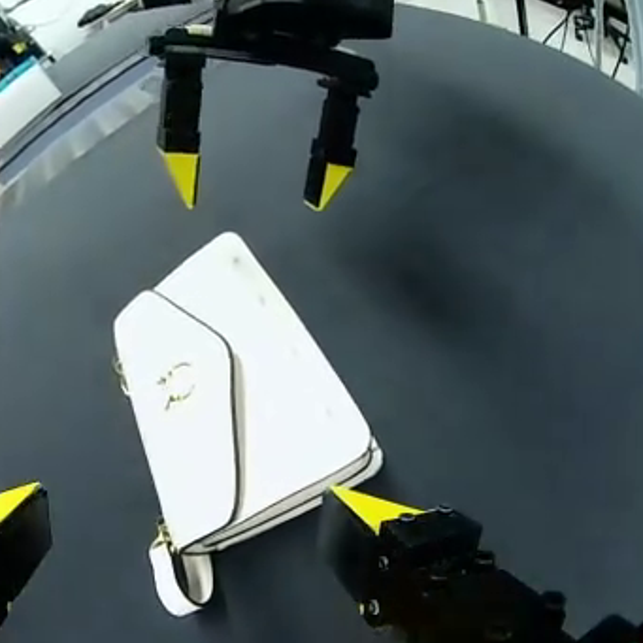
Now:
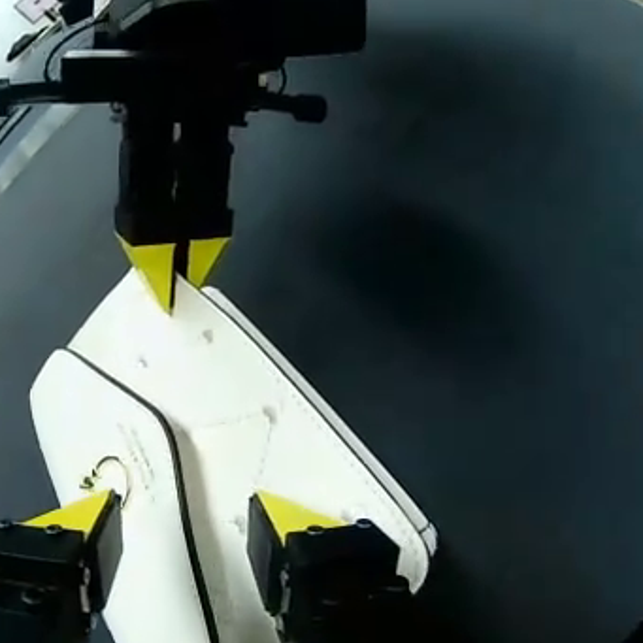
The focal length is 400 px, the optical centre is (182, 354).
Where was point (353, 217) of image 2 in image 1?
[366, 246]
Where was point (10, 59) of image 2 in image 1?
[80, 25]
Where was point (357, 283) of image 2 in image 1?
[358, 290]
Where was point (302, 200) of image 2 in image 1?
[333, 226]
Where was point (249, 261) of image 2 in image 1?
[287, 261]
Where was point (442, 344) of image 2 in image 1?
[406, 339]
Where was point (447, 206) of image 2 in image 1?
[433, 251]
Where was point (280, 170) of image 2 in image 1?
hidden
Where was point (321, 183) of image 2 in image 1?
[349, 217]
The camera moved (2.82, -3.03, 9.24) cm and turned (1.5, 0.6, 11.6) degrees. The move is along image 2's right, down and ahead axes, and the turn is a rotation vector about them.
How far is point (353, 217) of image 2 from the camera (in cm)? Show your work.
Same point in image 1: (366, 246)
Lens distortion: too large to triangulate
Depth ~ 20.8 cm
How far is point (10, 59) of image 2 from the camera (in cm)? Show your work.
Same point in image 1: (80, 25)
Lens distortion: too large to triangulate
Depth ~ 339.6 cm
